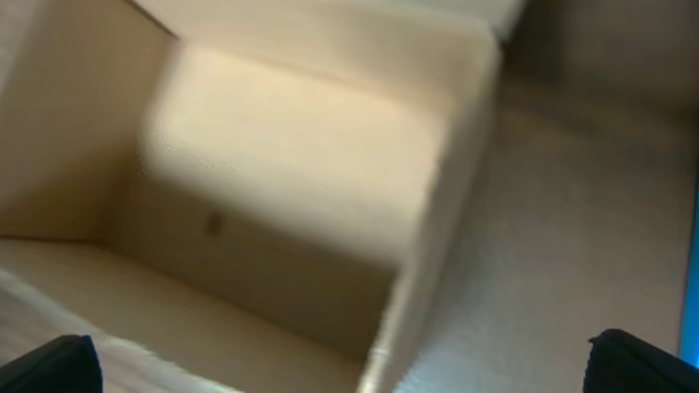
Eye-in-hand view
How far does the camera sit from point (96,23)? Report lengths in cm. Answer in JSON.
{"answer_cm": 23.7}
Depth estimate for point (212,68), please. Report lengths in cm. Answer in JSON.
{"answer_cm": 29.5}
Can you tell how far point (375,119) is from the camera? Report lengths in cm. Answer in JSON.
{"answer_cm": 27.0}
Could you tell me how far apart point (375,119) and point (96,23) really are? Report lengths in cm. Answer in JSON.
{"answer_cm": 14.2}
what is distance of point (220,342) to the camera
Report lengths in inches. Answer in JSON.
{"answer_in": 8.3}
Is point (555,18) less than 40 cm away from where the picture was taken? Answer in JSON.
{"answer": true}
